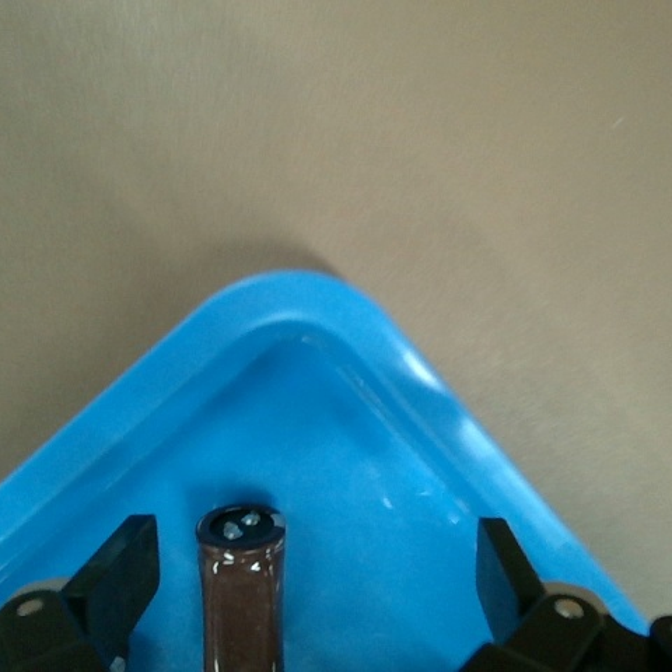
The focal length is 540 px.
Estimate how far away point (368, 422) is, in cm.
19.0
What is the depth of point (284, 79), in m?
0.169
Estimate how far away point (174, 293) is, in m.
0.179
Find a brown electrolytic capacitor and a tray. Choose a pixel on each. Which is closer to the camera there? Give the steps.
Brown electrolytic capacitor: pixel (241, 597), depth ≈ 16.8 cm
Tray: pixel (319, 420), depth ≈ 18.8 cm
Comparison: 16.8 < 18.8
Closer: brown electrolytic capacitor
